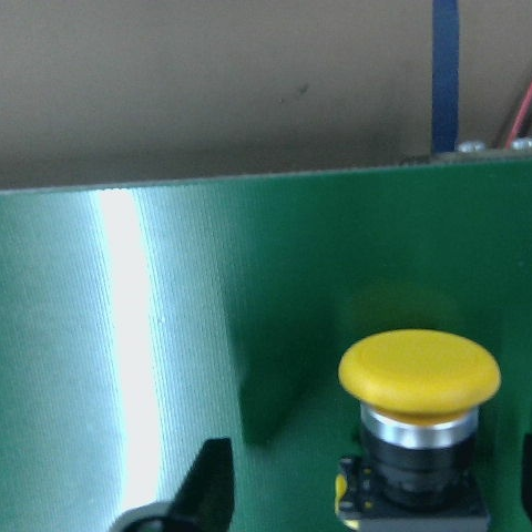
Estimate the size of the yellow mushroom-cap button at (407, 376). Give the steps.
Physical size ≈ 4.0 cm
Opposite edges: (339, 376), (499, 376)
Size in pixels = 499 - 339 = 160 px
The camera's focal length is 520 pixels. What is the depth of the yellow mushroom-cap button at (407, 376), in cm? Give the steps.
Distance from the camera = focal length * physical size / size in pixels = 520 * 4.0 / 160 = 13.0 cm
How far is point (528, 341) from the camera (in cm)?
14.9
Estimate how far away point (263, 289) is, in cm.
14.8
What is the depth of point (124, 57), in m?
0.201
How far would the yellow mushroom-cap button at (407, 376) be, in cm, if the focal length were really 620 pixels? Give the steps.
Distance from the camera = focal length * physical size / size in pixels = 620 * 4.0 / 160 = 15.5 cm
